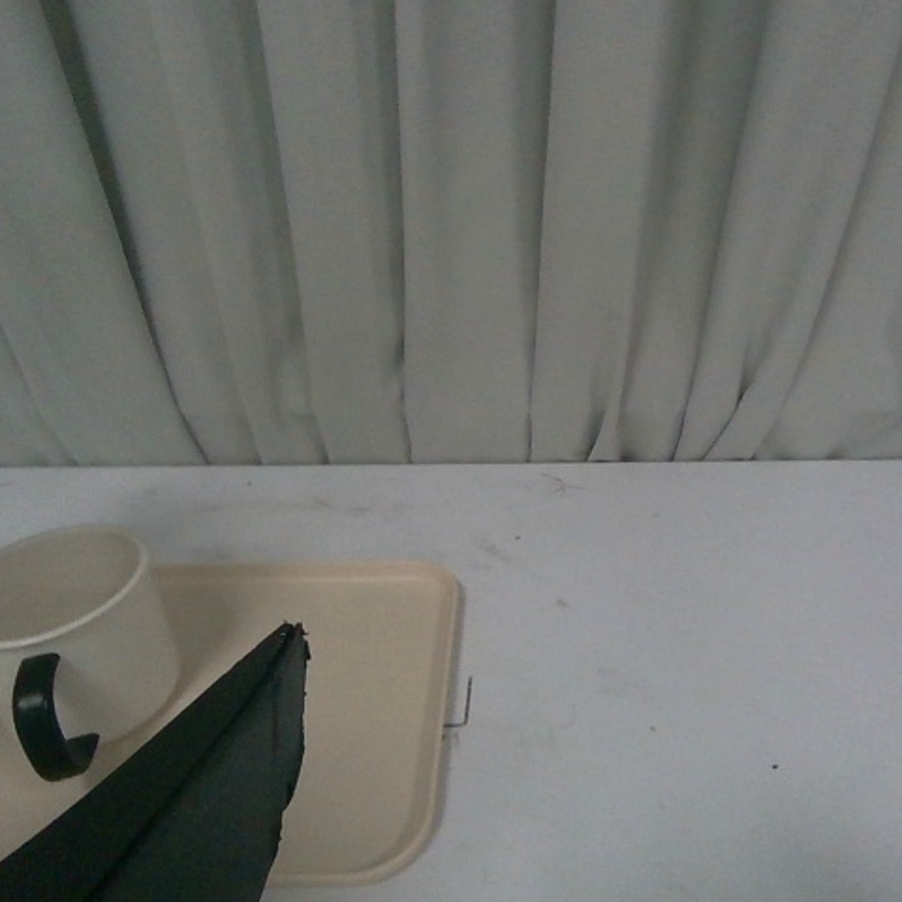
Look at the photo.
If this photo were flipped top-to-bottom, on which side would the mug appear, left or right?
left
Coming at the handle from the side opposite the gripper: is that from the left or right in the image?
left
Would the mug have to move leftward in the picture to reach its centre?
no
